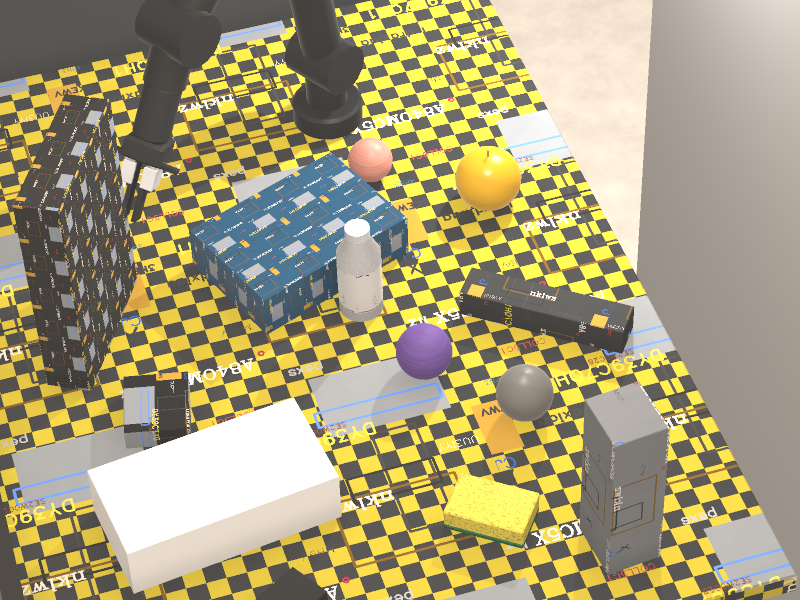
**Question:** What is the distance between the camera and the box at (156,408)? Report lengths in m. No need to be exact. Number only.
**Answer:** 2.9

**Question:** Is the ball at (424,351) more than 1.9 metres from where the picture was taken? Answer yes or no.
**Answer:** yes

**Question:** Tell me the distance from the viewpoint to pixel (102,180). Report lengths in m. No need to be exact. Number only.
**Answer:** 2.9

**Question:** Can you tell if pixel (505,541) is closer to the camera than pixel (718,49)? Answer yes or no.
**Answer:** yes

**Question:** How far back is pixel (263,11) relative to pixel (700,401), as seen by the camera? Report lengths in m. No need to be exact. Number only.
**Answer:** 0.5

